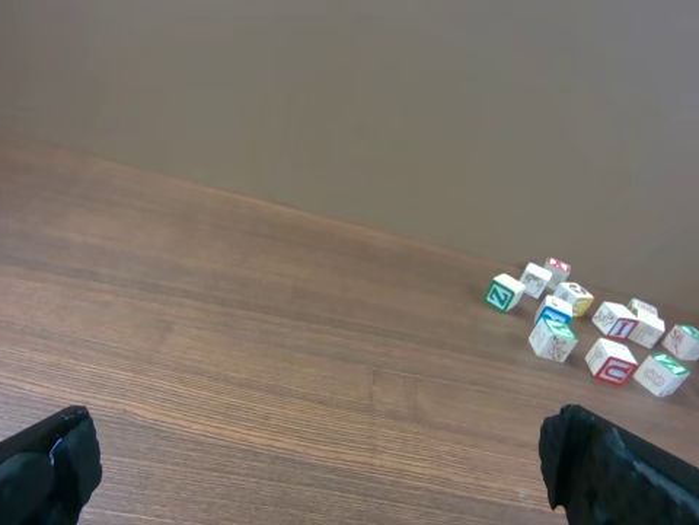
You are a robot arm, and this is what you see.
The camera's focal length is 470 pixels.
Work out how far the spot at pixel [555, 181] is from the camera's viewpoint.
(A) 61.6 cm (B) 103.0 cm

A

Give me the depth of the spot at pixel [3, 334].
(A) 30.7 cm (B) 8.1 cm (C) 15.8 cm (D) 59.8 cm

A

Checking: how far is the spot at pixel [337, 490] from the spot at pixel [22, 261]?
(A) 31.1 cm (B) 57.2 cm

A

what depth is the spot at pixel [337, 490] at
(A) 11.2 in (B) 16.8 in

A

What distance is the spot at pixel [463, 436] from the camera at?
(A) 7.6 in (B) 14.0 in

B

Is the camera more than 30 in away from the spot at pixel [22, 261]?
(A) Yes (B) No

B

